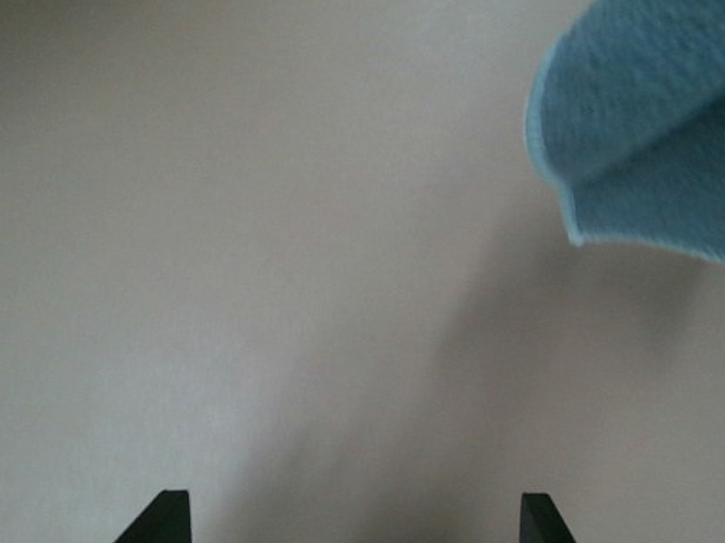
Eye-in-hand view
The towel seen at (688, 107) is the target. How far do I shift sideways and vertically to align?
0.091 m to the right, 0.114 m up.
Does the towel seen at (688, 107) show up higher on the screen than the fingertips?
Yes.
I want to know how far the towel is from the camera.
0.153 m.
